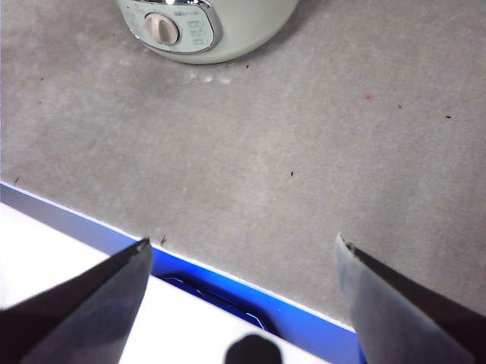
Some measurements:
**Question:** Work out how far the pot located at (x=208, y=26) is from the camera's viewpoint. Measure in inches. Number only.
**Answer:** 14.7

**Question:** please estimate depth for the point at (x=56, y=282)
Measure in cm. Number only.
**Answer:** 37.6

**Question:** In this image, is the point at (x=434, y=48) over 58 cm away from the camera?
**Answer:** Nope.

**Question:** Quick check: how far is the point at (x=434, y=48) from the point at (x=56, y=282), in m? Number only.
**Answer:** 0.516

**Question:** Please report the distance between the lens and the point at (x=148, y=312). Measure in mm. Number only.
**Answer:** 351

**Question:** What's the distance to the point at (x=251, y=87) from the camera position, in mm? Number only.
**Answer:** 436

